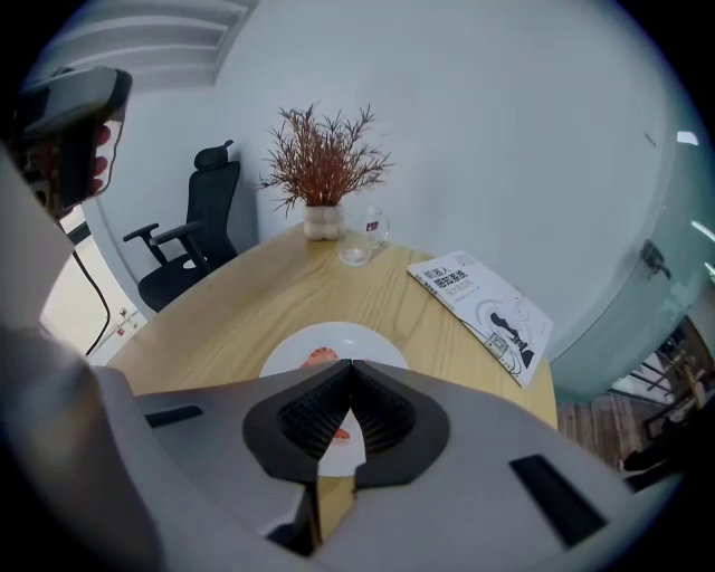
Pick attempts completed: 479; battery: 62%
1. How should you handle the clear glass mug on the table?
Grip it gently by its handle or sides and keep it upright, since glass can break.
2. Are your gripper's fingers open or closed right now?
Closed, with the tips together
3. What's the length of the vector from the plate seen at [355, 334] to pixel [356, 130] in cm?
Straight-line distance, the plate seen at [355, 334] to pixel [356, 130]: 34.2 cm.
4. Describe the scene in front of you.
A light wooden table stands by a plain pale wall, holding a white plate with reddish items on it, a book with a mostly white cover, a clear glass mug and a pale vase of reddish-brown dried branches. A black office chair is beyond the table on the left, and a glass door with a handle is on the right.
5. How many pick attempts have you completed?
479 pick attempts
6. Taking pixel [356, 130] as the reference, how far behind it is pixel [466, 256] in depth in cm?
The depth of pixel [466, 256] exceeds that of pixel [356, 130] by 11.1 cm.
